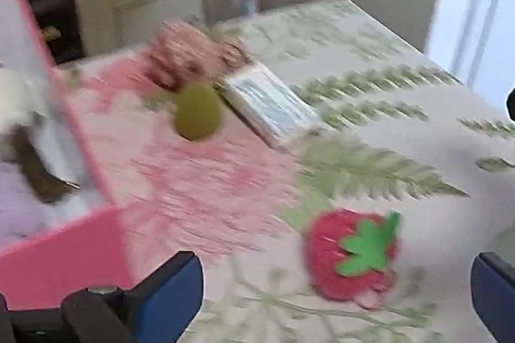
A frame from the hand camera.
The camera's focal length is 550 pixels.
Operator: Do you know how wide the plush strawberry is? (Unit: centimetres)
Robot: 5.5 cm
Operator: Tell me the distance from the camera to the purple plush. (Unit: centimetres)
Robot: 30.5 cm
